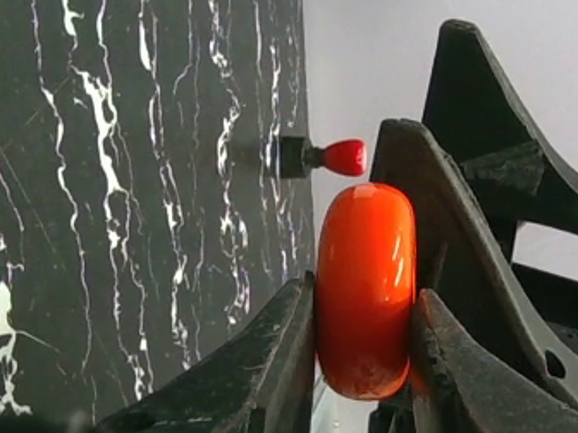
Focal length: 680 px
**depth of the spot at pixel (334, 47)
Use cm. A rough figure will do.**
73 cm

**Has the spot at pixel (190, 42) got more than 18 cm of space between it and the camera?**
Yes

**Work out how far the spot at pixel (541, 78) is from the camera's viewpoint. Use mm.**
686 mm

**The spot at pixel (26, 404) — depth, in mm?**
298 mm

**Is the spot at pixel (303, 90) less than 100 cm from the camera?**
Yes

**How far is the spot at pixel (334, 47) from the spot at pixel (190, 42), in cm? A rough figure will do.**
32 cm

